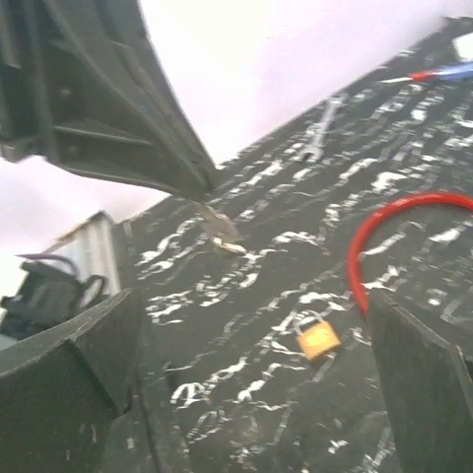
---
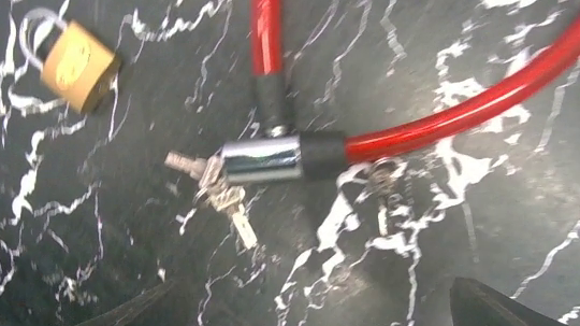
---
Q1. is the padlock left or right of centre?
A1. Left.

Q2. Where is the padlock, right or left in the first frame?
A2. Right.

